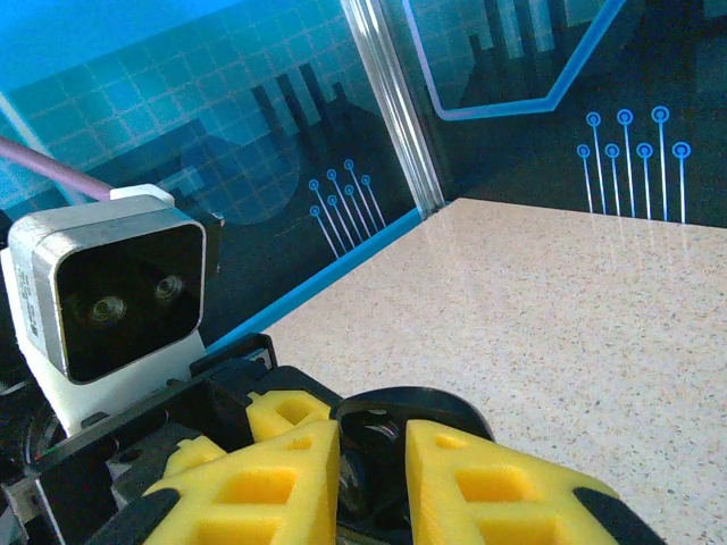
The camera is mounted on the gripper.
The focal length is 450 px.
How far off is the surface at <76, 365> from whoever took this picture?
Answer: 11.3 centimeters
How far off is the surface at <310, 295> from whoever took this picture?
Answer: 73.8 centimeters
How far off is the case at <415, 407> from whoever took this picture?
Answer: 10.5 centimeters
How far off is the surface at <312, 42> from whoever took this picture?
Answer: 68.7 centimeters
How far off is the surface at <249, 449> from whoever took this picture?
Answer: 7.6 centimeters
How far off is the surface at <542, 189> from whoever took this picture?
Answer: 63.5 centimeters
